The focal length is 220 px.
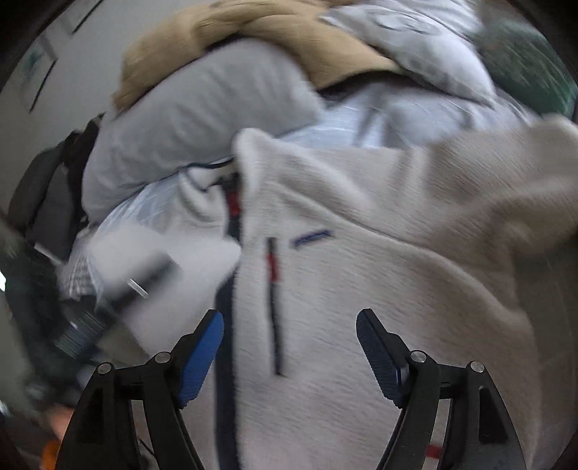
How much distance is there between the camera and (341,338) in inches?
5.23

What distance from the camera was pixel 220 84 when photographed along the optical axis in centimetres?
29.0

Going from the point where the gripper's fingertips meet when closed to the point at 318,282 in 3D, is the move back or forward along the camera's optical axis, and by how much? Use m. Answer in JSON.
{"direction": "forward", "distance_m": 0.033}

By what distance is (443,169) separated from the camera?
0.646ft

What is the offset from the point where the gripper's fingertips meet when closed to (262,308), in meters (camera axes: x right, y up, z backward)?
(-0.023, -0.009, -0.037)

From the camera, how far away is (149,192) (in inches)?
17.16

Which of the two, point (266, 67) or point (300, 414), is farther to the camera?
point (266, 67)

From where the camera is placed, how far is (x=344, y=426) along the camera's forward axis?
9.9 centimetres

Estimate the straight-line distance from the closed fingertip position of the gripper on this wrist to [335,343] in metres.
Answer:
0.037

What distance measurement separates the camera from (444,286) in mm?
121

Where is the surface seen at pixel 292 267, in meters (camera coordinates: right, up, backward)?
(0.001, -0.015, -0.178)

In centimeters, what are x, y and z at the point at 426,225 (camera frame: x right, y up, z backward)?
(11.3, 2.0, -15.9)

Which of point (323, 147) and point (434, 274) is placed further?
point (323, 147)

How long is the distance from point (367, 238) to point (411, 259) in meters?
0.039

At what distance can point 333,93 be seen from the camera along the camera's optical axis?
37.6cm

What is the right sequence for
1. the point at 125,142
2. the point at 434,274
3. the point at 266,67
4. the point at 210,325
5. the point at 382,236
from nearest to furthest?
the point at 210,325 → the point at 434,274 → the point at 382,236 → the point at 266,67 → the point at 125,142

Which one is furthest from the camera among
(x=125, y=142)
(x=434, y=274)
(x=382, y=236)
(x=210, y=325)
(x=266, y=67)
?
(x=125, y=142)

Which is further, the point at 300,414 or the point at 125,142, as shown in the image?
the point at 125,142

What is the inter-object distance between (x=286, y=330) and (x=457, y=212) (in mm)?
177

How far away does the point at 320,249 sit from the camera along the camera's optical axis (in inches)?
6.98

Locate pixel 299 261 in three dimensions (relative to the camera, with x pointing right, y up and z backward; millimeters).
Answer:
(8, -10, -179)

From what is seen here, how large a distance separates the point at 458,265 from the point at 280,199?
0.177 metres

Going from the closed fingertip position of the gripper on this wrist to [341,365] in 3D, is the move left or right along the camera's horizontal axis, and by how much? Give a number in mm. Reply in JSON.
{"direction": "right", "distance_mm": 31}

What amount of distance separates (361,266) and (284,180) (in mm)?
132

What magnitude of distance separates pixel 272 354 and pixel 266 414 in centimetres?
4.4

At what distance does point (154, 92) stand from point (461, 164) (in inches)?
21.64

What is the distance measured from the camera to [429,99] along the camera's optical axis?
10.28 inches
